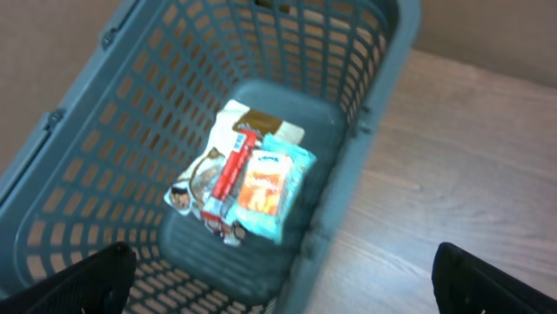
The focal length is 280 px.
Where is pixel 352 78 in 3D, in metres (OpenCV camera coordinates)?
(0.104, -0.113, 0.403)

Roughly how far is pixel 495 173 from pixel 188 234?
0.521 metres

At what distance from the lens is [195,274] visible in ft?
1.501

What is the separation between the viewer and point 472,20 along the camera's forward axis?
454mm

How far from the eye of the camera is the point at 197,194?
1.513ft

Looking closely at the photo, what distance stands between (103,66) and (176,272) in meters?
0.315

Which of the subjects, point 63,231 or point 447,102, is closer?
point 63,231

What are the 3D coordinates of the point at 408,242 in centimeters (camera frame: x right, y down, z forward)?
(20.7, 13.5, 45.1)

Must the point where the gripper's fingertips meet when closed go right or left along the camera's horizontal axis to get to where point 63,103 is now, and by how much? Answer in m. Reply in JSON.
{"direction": "left", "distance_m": 0.220}

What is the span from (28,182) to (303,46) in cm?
35.4

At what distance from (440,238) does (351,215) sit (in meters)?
0.142

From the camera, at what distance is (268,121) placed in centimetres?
50.9

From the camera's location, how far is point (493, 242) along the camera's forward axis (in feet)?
1.417

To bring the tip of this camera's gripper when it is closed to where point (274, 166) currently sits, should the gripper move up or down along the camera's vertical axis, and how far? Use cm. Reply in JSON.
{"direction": "up", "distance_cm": 2.3}

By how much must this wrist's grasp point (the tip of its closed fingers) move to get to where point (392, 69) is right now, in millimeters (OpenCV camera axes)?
(96, -108, 142)

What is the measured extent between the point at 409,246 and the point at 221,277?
0.998 feet

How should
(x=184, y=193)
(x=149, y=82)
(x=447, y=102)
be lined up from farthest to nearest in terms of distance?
(x=447, y=102), (x=184, y=193), (x=149, y=82)

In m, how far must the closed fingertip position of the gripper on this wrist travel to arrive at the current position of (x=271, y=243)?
0.374

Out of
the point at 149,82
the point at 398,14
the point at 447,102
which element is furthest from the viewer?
the point at 447,102

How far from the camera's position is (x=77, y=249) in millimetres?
338

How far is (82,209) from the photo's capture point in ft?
1.085

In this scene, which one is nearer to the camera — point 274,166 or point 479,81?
point 274,166

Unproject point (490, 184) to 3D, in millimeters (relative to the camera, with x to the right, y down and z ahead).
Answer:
(344, 44, 457)

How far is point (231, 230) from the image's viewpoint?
1.466 ft

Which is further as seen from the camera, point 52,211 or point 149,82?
point 149,82

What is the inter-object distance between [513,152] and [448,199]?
0.136 meters

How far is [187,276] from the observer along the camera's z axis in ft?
1.445
